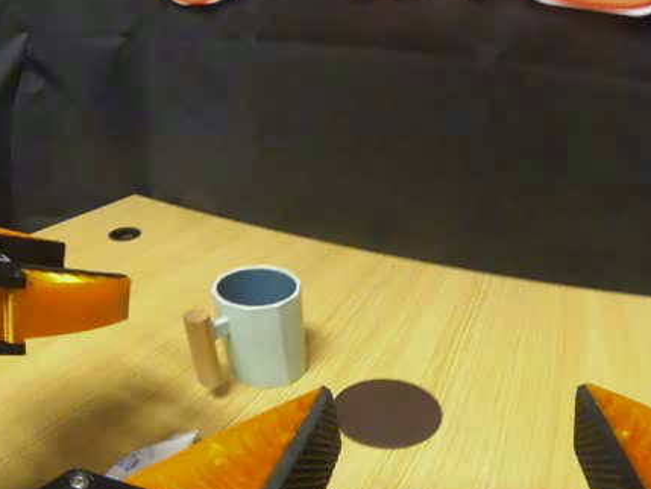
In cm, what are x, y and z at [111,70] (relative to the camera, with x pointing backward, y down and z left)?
(-70.9, -30.1, 37.4)

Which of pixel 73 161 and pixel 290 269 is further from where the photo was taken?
pixel 73 161

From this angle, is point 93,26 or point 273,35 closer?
point 273,35

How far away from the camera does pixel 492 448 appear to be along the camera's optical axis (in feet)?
1.09

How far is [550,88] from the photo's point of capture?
43.7cm

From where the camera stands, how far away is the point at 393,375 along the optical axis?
1.396 feet

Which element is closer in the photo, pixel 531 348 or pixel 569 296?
pixel 531 348

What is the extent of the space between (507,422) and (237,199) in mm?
566

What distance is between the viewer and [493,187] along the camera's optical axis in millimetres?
534

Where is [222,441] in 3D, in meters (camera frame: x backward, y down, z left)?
(-0.125, 0.062, 0.032)

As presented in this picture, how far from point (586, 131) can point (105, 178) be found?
0.76m

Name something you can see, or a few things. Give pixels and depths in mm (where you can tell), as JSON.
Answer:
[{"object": "coaster", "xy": [387, 413], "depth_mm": 378}, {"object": "worktop", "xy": [537, 354], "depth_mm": 437}, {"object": "toothpaste", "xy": [150, 454]}, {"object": "cup", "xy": [261, 324], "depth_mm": 379}]

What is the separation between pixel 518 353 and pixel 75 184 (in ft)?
2.56

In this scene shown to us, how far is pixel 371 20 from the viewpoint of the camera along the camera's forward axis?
506 mm

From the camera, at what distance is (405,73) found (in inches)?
20.41

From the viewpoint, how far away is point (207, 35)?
0.65m

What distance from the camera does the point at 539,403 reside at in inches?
14.70

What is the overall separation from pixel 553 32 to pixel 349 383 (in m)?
0.43
